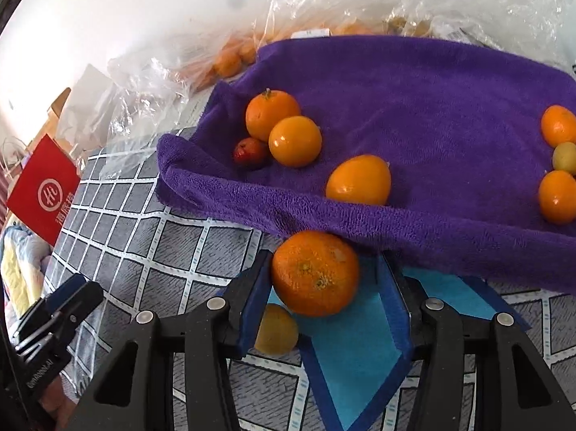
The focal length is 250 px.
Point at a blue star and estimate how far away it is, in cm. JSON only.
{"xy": [352, 353], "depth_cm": 9.9}
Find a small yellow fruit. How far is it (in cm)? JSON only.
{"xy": [277, 329], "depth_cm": 9.7}
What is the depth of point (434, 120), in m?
0.169
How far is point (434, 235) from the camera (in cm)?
9.2
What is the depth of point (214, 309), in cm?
7.1
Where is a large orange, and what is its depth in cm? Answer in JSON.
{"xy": [315, 273], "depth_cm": 9.7}
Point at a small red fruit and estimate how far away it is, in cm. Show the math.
Location: (249, 152)
Edge pixels: (250, 137), (250, 166)
Apparent size = 166 - 137 = 29 px
True size: about 2.0 cm
Distance from the camera = focal length * true size / apparent size = 250 * 2.0 / 29 = 17.2 cm
